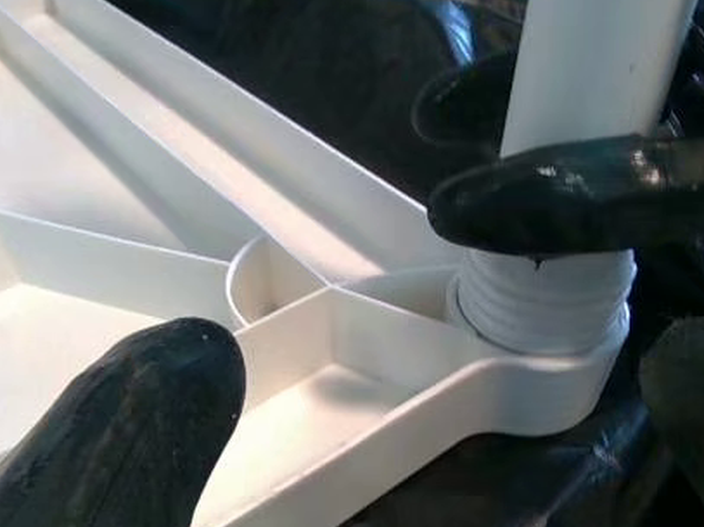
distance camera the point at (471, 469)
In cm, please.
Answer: 19.1 centimeters.
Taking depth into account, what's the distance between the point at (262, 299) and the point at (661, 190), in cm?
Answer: 13.0 centimeters.
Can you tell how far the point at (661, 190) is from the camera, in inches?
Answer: 5.8 inches.
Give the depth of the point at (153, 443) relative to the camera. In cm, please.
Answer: 7.2 centimeters.
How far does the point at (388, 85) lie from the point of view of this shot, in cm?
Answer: 34.6 centimeters.
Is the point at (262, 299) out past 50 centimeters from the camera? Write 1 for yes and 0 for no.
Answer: 0
